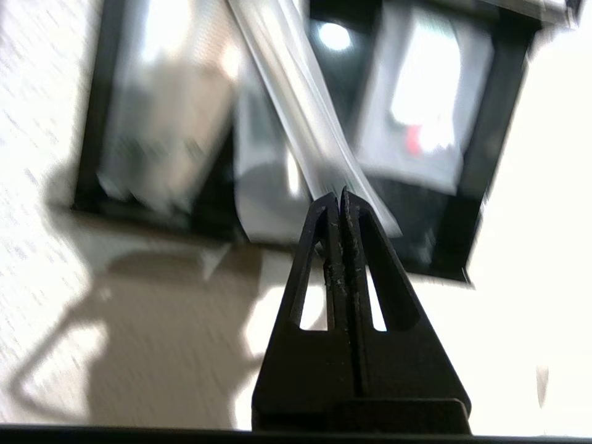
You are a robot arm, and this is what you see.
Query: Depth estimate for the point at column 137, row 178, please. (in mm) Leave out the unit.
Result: 202
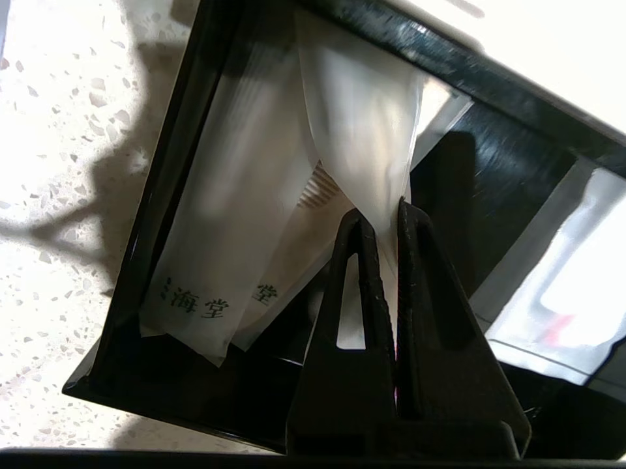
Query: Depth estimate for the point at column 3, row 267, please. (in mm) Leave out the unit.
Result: 184
